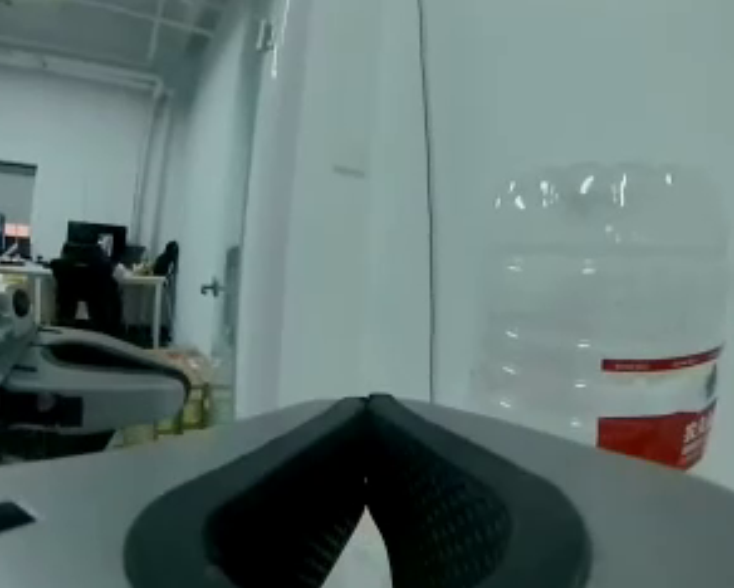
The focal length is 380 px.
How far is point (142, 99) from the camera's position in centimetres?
331.0

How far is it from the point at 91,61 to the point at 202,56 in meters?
1.199

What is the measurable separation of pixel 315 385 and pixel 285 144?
0.564 m

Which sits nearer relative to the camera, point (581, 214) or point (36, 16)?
point (581, 214)

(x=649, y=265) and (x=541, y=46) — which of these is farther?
(x=541, y=46)

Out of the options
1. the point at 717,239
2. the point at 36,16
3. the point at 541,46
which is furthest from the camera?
the point at 36,16

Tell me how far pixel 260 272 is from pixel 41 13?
399.7 cm

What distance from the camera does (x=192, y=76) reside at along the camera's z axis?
11.104 ft

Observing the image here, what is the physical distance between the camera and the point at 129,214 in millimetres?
3530

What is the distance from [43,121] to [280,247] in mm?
4034

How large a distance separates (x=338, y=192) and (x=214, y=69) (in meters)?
2.494

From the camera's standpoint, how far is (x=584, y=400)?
0.859 feet

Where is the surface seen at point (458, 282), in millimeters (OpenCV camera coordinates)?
(170, -18, 700)

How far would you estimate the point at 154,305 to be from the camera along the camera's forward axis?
3515 mm

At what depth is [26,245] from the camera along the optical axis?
3052 mm

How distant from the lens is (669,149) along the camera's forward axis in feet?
1.278

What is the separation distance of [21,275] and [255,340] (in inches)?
135.65

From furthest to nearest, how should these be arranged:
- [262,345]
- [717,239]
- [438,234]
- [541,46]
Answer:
[262,345] → [438,234] → [541,46] → [717,239]

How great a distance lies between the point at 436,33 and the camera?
68.7cm

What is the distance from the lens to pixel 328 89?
0.802m

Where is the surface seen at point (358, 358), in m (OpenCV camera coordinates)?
(-0.022, 0.160, 0.958)

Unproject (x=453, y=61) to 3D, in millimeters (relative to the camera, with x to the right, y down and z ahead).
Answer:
(180, -463, 660)

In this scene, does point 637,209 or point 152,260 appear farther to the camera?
point 152,260
